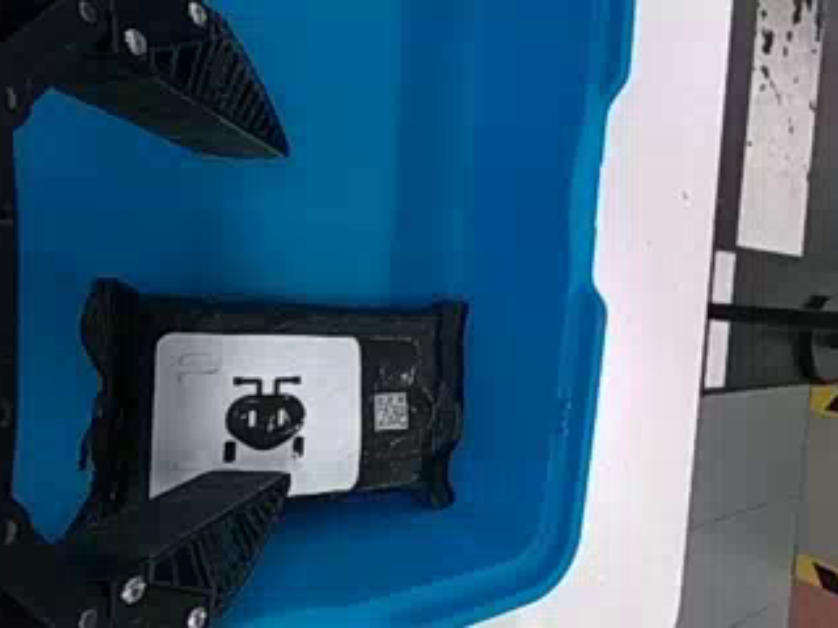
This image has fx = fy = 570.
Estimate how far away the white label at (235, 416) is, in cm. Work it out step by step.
Actual size ≈ 6.6 cm
Endpoints: (155, 416), (360, 416)
Size in pixels = 360 − 155 = 205 px
Depth = focal length × actual size / size in pixels = 570 × 6.6 / 205 = 18.4 cm
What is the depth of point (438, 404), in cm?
24.0
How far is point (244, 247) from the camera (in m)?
0.222
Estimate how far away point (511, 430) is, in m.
0.241
